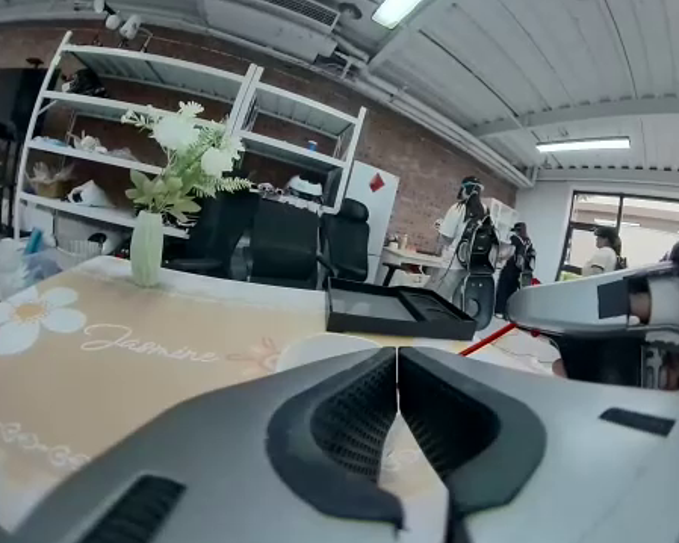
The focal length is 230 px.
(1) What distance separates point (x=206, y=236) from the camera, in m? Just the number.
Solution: 1.30
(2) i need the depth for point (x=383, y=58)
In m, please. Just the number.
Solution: 1.65
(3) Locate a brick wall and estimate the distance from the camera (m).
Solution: (x=425, y=179), 2.80 meters
